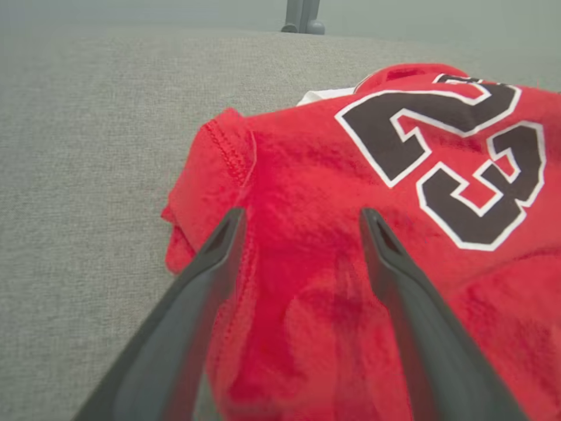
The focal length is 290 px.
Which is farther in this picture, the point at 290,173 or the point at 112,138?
the point at 112,138

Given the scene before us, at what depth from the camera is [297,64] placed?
10.62 inches

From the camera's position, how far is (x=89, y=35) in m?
0.27

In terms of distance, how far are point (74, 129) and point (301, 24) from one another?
553mm

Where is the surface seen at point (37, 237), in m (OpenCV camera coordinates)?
(-0.132, 0.015, 0.157)

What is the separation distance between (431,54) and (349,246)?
1.093ft

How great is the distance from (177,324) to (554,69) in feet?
1.83

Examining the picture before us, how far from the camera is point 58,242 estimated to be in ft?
0.52

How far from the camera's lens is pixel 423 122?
12.9 cm

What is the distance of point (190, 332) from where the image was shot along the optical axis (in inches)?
2.64

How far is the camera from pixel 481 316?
0.390 ft

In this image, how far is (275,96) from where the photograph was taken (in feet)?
0.77

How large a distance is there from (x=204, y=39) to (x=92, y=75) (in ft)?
0.37

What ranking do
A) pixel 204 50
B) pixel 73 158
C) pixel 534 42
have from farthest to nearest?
pixel 534 42, pixel 204 50, pixel 73 158

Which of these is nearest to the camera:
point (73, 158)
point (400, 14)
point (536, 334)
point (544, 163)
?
point (536, 334)

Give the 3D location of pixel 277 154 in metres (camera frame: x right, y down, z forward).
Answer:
(-0.001, -0.026, 0.128)

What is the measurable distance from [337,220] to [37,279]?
0.504 ft

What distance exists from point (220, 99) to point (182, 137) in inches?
1.97

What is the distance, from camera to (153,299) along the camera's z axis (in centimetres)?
14.9

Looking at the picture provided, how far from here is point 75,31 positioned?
0.895 ft

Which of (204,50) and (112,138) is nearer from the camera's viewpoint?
(112,138)

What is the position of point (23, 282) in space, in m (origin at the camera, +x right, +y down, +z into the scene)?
(-0.130, 0.037, 0.146)

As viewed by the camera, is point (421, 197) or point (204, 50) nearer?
point (421, 197)
